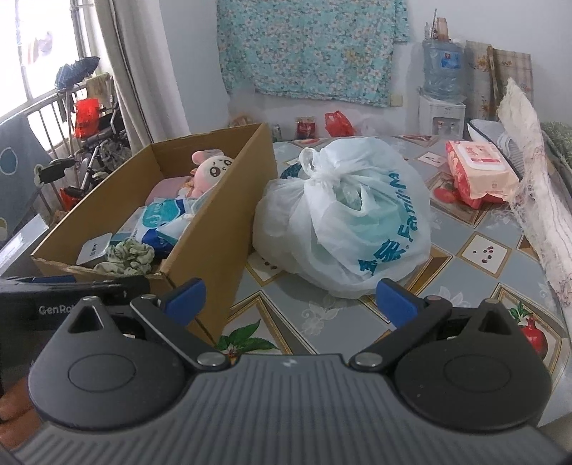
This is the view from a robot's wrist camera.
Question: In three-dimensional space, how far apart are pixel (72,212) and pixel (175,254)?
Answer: Around 30.9cm.

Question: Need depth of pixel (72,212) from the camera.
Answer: The camera is 34.8cm from pixel (72,212).

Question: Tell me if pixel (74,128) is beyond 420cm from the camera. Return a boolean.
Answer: False

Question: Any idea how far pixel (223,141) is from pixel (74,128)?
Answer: Roughly 219.8cm.

